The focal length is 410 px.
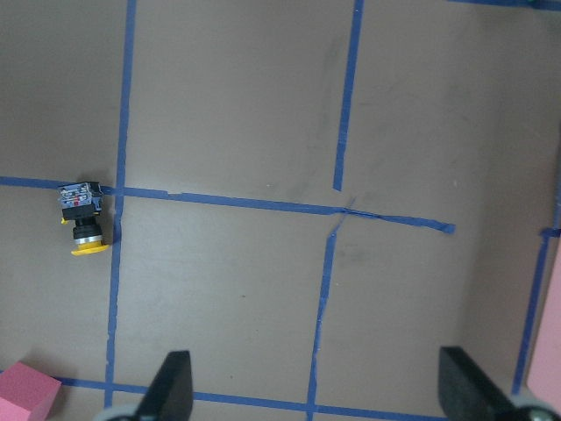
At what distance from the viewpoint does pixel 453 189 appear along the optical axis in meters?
0.44

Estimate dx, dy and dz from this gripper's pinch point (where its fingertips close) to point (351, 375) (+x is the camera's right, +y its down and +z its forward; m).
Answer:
(0.068, 0.132, 0.310)

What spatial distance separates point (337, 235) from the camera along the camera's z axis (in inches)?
17.85

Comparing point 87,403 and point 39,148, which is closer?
point 39,148

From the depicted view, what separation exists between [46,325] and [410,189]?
44.7 centimetres

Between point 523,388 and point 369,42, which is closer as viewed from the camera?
point 369,42

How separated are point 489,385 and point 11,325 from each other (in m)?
0.53

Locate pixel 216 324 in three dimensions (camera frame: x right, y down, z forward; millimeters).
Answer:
(-74, 130, 469)

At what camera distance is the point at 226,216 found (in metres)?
0.46

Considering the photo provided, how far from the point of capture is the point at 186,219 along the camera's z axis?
457 mm

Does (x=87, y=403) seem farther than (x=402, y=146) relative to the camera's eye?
Yes

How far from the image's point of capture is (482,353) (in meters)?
0.46

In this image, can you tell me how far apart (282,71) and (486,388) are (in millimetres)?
384

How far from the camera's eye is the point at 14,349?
480mm

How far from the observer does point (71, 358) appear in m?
0.48

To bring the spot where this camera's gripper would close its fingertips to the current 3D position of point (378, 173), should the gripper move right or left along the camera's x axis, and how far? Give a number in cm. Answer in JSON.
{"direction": "right", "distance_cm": 9.3}

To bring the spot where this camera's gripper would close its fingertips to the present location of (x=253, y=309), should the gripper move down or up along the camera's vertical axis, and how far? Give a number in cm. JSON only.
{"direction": "down", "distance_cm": 5.3}

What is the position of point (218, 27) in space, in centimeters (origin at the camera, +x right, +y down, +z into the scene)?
(-6.7, -19.6, 43.3)

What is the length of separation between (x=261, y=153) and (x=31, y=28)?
285mm

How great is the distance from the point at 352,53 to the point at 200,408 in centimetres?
43.8

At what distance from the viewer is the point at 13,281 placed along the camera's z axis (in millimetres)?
471

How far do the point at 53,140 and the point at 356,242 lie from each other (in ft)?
1.17

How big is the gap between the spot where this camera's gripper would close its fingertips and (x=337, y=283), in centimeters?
30.4

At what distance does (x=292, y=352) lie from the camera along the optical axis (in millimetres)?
469

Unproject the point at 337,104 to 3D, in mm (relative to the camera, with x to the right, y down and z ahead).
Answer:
(60, -115, 439)
